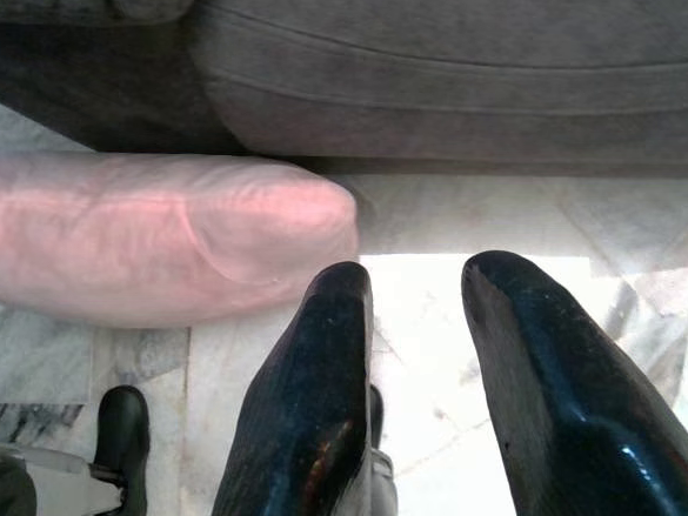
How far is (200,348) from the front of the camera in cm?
67.5

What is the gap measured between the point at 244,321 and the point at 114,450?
0.238m

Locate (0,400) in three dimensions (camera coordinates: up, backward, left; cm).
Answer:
(-20.5, -67.9, 49.4)

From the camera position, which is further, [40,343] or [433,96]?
[40,343]

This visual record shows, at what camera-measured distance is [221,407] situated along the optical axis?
26.12 inches

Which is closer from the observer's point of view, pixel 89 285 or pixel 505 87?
pixel 505 87

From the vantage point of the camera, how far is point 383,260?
27.27 inches

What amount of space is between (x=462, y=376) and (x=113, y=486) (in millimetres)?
468

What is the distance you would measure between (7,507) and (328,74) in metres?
0.407

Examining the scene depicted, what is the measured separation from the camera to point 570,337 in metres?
0.064

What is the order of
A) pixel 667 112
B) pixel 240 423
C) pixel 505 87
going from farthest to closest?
pixel 667 112, pixel 505 87, pixel 240 423

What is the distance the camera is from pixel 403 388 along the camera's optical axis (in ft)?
2.158

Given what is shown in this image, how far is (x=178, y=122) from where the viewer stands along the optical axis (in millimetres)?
461

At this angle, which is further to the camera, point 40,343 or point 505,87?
point 40,343

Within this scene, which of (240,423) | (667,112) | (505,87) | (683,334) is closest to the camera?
(240,423)

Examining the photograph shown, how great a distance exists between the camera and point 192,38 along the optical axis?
0.312 meters

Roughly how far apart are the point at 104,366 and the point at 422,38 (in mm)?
618

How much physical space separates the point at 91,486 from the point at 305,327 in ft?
1.885

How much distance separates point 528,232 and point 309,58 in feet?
1.602

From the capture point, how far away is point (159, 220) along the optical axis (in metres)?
0.410

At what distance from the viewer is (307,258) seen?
0.462m

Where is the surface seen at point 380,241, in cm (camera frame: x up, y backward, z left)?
(2.5, -69.8, -5.4)

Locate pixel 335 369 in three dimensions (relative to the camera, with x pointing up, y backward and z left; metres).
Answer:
(-0.014, -0.061, 0.001)
